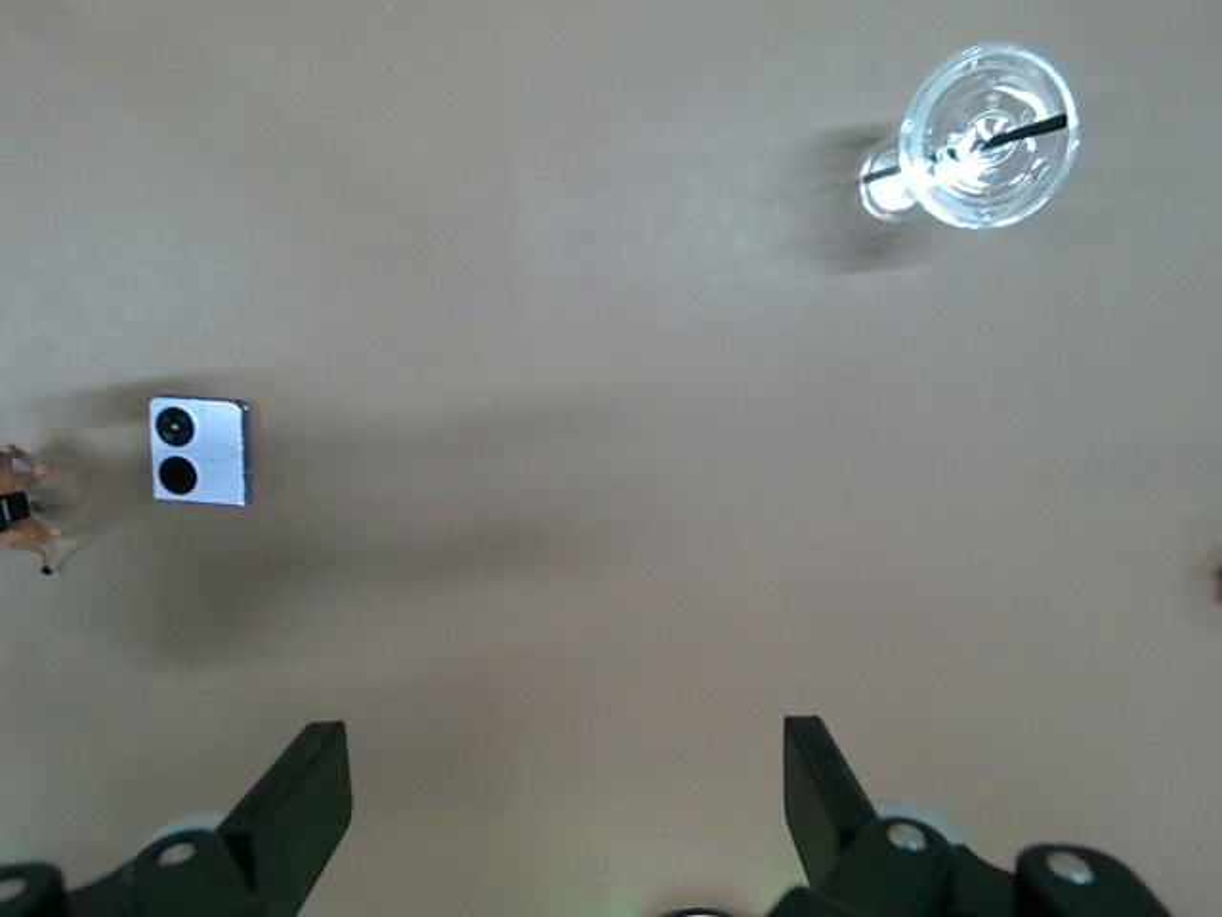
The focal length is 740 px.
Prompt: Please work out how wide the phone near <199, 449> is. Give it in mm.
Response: Somewhere near 80 millimeters.

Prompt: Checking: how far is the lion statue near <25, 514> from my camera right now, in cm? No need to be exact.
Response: It's about 59 centimeters away.

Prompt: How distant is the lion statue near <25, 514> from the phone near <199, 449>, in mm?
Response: Best guess: 156 millimeters.

